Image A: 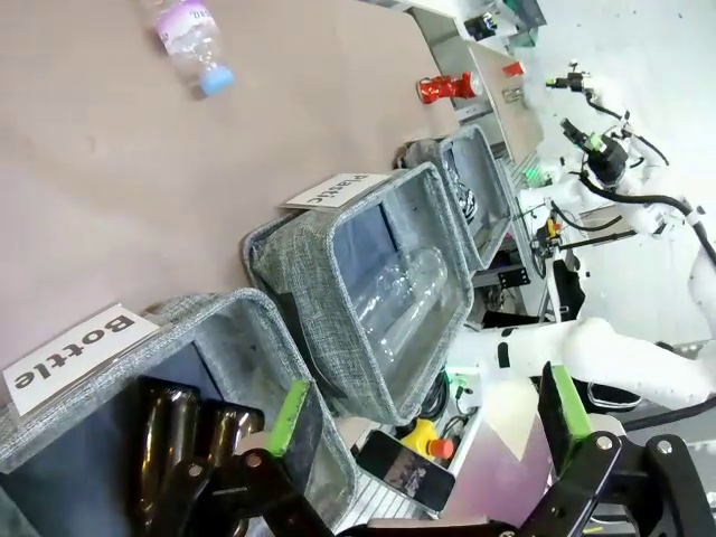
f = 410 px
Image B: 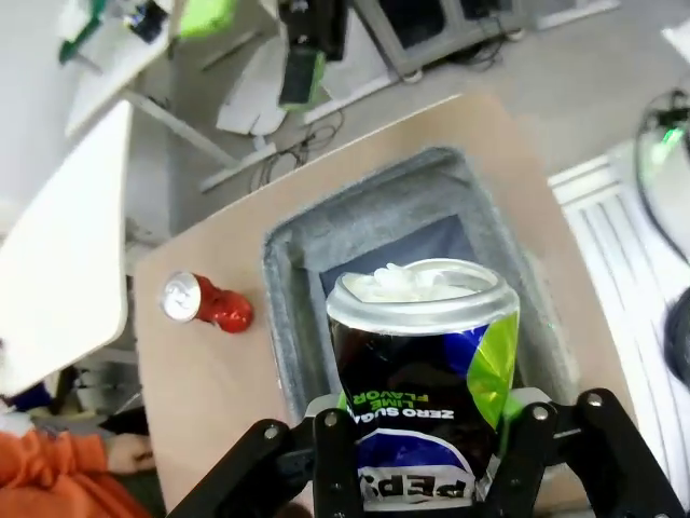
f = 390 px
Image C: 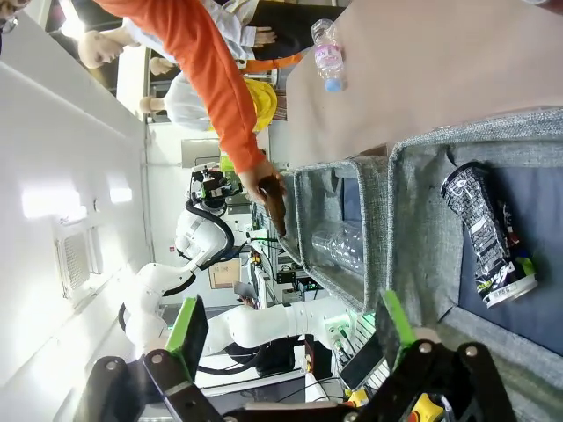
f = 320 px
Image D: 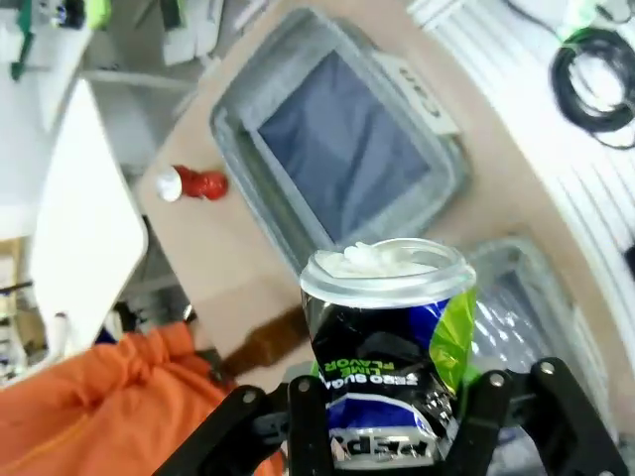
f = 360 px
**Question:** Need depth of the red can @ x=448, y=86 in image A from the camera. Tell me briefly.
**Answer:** Estimated at 739 mm.

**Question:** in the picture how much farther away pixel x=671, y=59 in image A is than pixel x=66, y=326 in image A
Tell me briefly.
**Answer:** Pixel x=671, y=59 in image A is 1802 mm farther back.

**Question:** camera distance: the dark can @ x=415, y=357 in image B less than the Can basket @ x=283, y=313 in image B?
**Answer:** Yes

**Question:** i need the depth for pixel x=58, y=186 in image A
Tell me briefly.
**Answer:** Estimated at 247 mm.

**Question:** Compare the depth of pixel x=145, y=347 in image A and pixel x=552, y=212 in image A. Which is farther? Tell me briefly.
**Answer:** Pixel x=552, y=212 in image A is further.

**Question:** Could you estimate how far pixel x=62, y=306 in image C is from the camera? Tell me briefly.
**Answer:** Pixel x=62, y=306 in image C sits about 2094 mm away.

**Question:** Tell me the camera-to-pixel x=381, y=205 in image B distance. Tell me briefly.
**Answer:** About 381 mm from the camera.

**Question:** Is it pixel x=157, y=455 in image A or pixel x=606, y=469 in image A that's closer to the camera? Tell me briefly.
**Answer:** Going with pixel x=606, y=469 in image A.

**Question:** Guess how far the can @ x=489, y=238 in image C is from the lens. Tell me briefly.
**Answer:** Looks like 233 mm.

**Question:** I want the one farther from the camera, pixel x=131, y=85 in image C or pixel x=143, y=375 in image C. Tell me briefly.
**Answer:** Pixel x=131, y=85 in image C, I'd say.

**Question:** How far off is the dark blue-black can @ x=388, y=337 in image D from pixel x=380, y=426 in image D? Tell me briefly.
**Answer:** I get 26 mm.

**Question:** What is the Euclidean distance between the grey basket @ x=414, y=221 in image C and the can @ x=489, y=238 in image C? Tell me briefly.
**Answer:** Close to 116 mm.

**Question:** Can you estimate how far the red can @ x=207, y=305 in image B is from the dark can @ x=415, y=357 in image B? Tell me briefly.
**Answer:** It's about 335 mm.

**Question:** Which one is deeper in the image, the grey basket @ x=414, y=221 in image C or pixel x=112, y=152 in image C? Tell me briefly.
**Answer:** That's pixel x=112, y=152 in image C.

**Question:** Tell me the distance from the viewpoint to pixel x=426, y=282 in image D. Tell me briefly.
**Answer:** The camera is 100 mm from pixel x=426, y=282 in image D.

